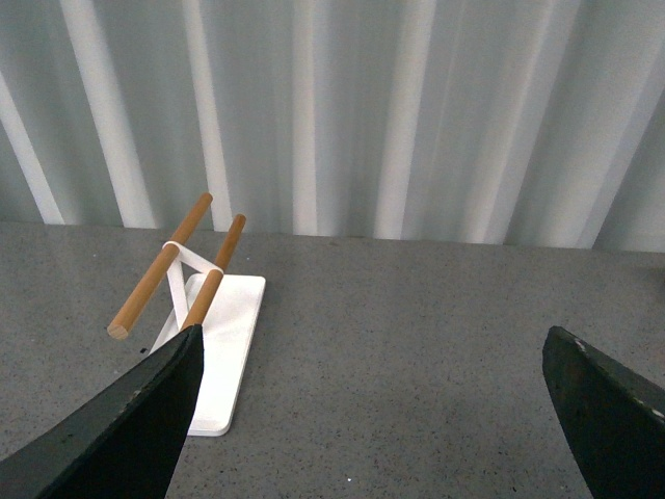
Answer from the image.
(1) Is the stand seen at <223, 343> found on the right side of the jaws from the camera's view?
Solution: nope
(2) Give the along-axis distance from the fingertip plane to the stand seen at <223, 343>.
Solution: Approximately 28.1 cm.
